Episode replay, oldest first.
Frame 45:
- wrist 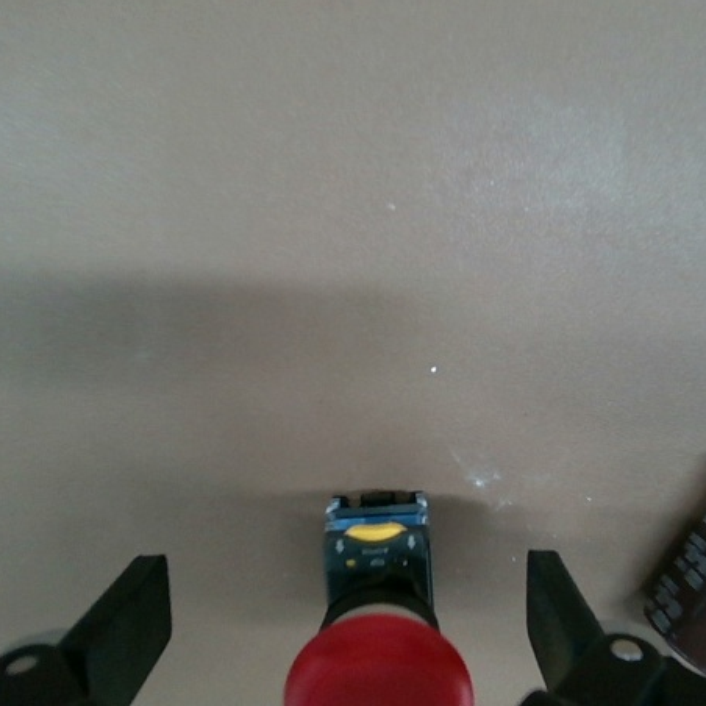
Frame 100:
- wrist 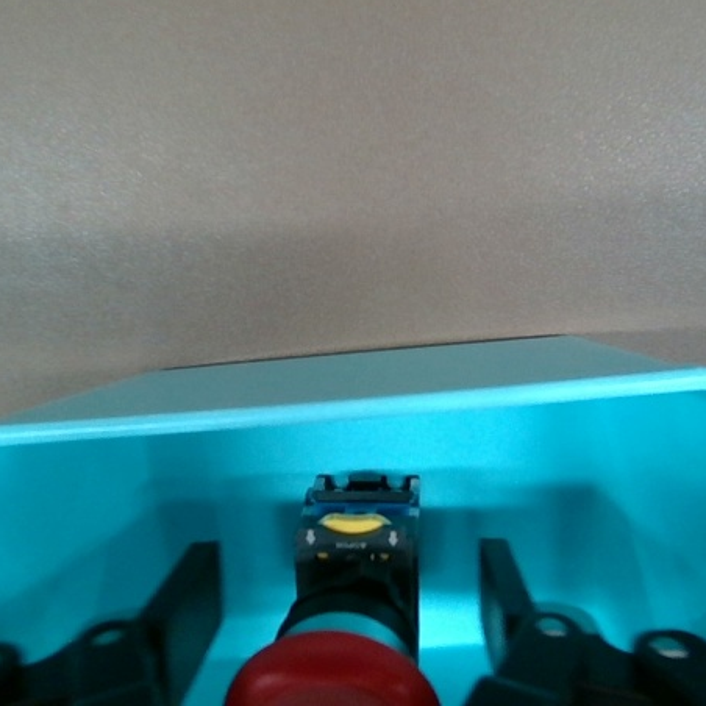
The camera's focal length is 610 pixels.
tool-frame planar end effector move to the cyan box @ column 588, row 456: Right by 2.5 inches, up by 1.2 inches
